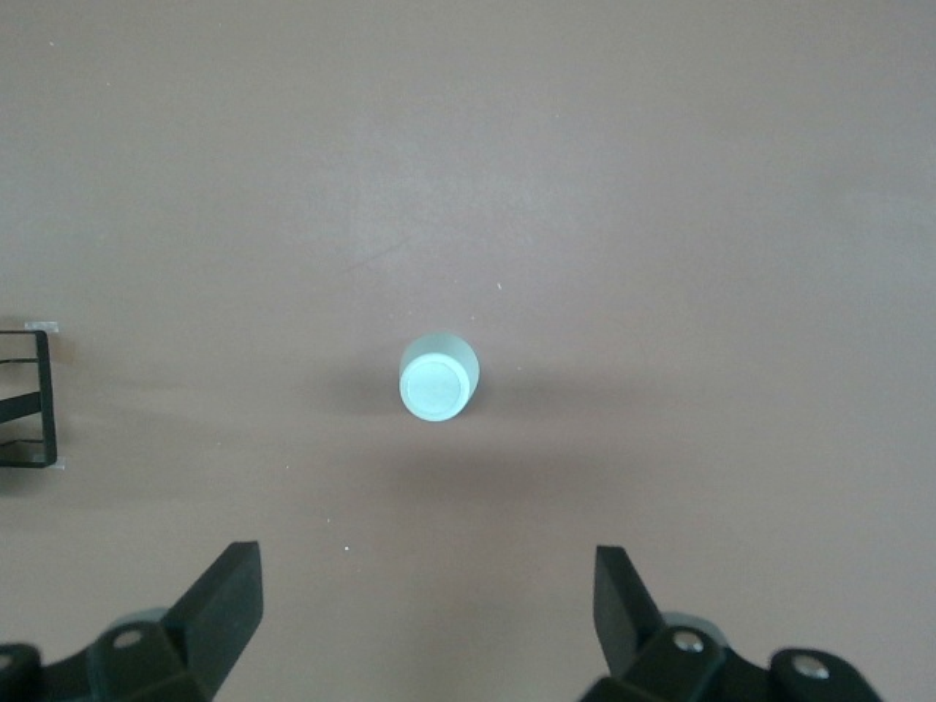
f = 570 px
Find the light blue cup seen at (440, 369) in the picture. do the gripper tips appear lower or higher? lower
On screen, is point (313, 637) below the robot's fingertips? yes
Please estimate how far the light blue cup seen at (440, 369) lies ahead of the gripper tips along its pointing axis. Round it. approx. 0.29 m
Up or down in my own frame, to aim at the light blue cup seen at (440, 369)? up
